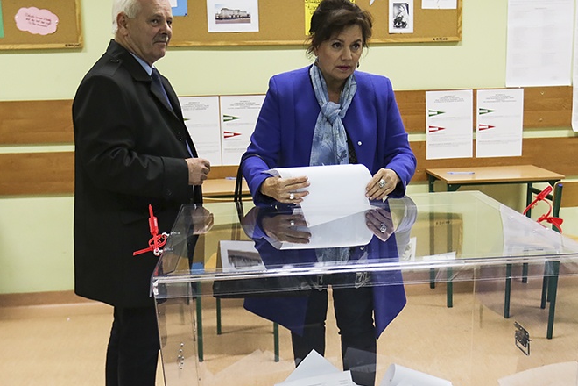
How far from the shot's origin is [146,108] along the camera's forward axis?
2113mm

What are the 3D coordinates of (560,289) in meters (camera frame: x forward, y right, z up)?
(1.22, 0.49, -0.17)

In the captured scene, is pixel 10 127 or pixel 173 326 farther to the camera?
pixel 10 127

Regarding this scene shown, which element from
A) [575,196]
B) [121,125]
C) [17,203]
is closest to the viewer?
[121,125]

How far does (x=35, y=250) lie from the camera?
4.06 metres

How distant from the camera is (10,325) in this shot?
12.5 feet

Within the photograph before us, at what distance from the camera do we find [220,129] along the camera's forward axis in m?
4.03

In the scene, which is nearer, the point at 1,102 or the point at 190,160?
the point at 190,160

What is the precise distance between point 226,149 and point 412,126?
112 cm

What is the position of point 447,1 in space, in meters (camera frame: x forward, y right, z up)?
(4.02, 0.92, 1.12)

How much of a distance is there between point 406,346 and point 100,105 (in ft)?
3.79

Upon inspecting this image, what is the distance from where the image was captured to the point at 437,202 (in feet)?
5.82

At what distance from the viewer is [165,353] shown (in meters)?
1.15

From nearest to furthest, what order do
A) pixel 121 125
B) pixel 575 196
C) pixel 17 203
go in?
pixel 121 125 → pixel 575 196 → pixel 17 203

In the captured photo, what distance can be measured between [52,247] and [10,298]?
38 cm

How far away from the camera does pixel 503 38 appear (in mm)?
4114

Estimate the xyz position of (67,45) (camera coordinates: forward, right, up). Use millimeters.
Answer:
(3875, -1217, 812)

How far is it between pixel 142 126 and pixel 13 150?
217 cm

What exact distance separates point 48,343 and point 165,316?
2652 millimetres

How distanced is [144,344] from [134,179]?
0.57 meters

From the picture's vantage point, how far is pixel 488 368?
1.30 metres

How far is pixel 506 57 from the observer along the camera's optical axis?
4131 millimetres

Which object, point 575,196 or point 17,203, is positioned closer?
point 575,196
